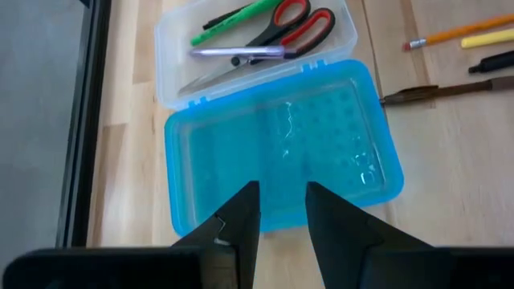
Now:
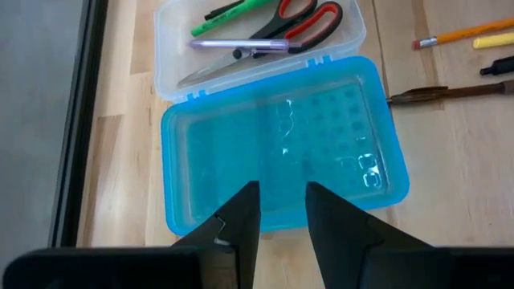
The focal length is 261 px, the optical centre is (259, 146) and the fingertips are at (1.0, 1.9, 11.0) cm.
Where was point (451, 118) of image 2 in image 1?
[442, 116]
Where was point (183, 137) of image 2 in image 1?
[186, 143]
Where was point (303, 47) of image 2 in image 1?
[298, 53]
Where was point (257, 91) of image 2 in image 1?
[255, 96]
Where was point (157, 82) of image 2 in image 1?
[158, 91]
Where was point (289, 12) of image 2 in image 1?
[284, 19]
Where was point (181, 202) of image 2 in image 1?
[185, 206]
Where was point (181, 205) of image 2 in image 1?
[185, 210]
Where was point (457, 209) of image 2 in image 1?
[452, 204]
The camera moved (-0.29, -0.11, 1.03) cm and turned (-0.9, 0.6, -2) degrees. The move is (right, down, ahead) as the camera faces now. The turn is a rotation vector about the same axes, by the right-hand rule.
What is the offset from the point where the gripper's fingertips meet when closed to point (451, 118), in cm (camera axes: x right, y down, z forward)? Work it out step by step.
Match in image 1: (442, 116)
Lens distortion: small, but there's too little parallax to triangulate reliably
Estimated depth ≈ 24.1 cm
Right of the camera ≈ 18.0 cm
Down from the camera ≈ -2.6 cm
From the fingertips = (right, down, depth) − fingertips = (18.0, -2.6, 24.1) − (1.0, 1.9, 11.0) = (17.0, -4.5, 13.1) cm
Between the fingers? no
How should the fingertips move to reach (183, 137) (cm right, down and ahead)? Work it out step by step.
Match in image 1: (186, 143)
Lens distortion: small
Without the rotation = (186, 143) rotated by (0.9, -0.6, 2) degrees = (183, 136)
Disparity in y = 136 − 137 = -1 px, too small to triangulate
Estimated depth ≈ 30.4 cm
Right of the camera = (x − centre x) × depth ÷ focal length = (183 − 259) × 30.4 ÷ 261 = -8.9 cm
Down from the camera = (y − centre y) × depth ÷ focal length = (137 − 146) × 30.4 ÷ 261 = -1.0 cm
From the fingertips = (right, down, depth) − fingertips = (-8.9, -1.0, 30.4) − (1.0, 1.9, 11.0) = (-9.9, -2.9, 19.4) cm
Between the fingers? no
